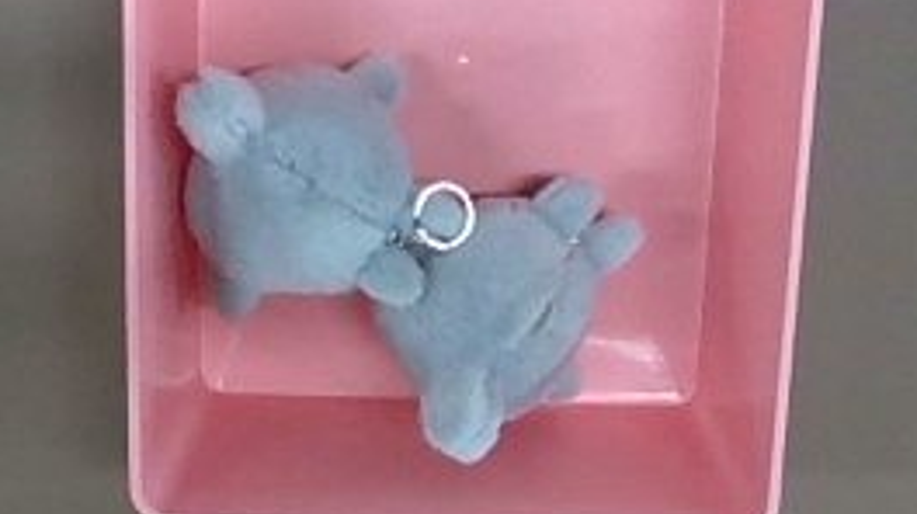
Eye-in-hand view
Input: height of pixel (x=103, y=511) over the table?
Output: 0.0 cm.
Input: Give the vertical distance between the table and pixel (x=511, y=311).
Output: 6.4 cm.
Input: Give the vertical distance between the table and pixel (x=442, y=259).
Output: 5.3 cm.
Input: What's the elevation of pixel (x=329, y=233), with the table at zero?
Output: 6.6 cm.
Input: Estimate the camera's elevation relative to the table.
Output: 55.8 cm.
